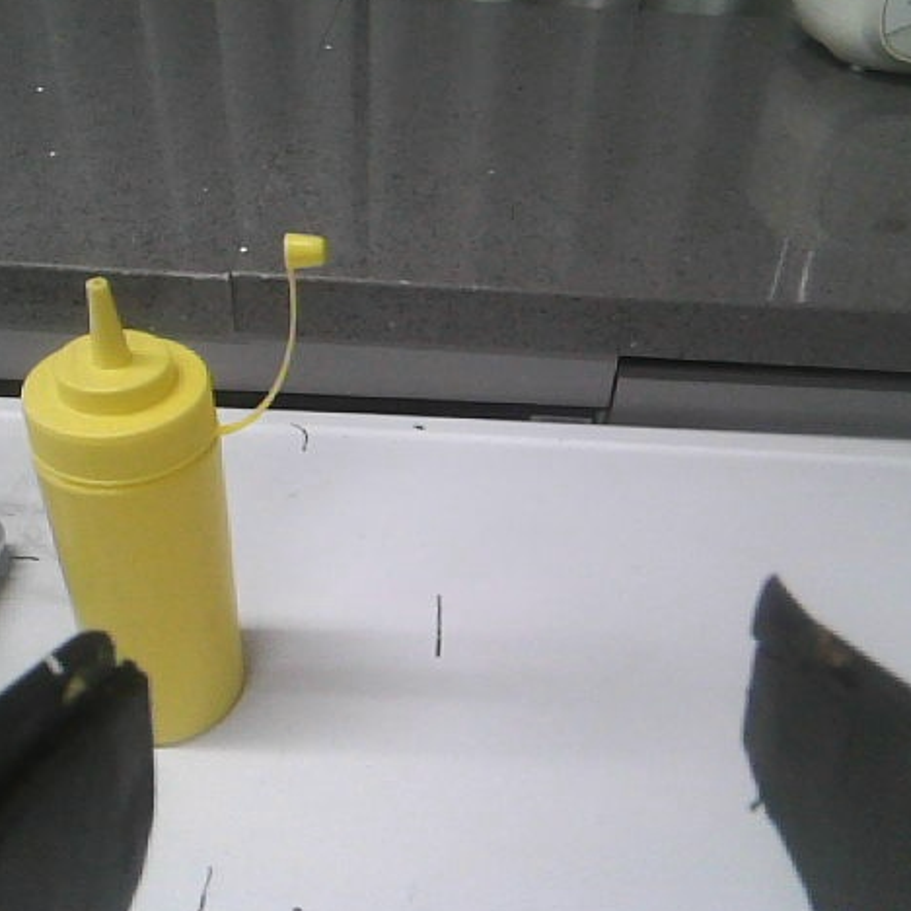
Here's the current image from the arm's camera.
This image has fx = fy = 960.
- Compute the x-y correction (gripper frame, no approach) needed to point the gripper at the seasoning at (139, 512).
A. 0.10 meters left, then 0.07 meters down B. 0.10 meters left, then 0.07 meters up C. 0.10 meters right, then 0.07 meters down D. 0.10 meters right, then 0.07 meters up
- A. 0.10 meters left, then 0.07 meters down
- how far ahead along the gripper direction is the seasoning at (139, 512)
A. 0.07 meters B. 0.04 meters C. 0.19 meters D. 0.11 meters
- C. 0.19 meters
